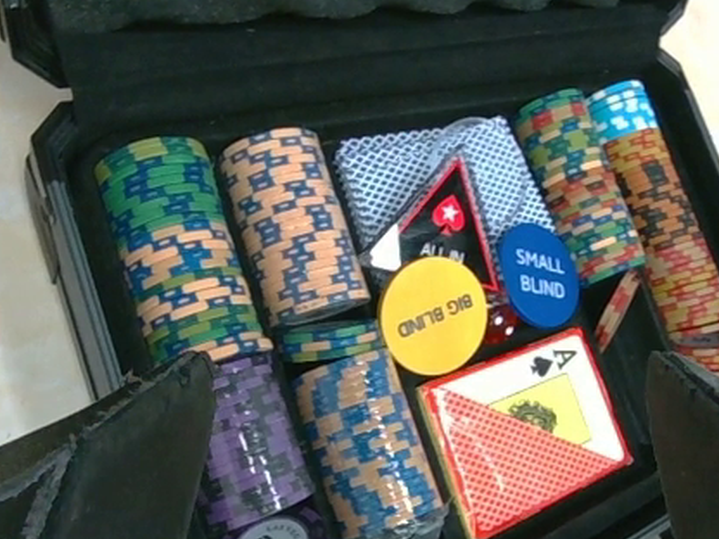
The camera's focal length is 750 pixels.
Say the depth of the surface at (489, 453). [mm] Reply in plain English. From the lens, the surface at (489, 453) is about 298 mm away.
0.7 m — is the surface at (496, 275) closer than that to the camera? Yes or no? Yes
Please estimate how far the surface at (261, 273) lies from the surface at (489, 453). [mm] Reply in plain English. As the crow flies, the surface at (261, 273) to the surface at (489, 453) is 116 mm.
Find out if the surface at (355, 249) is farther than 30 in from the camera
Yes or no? No
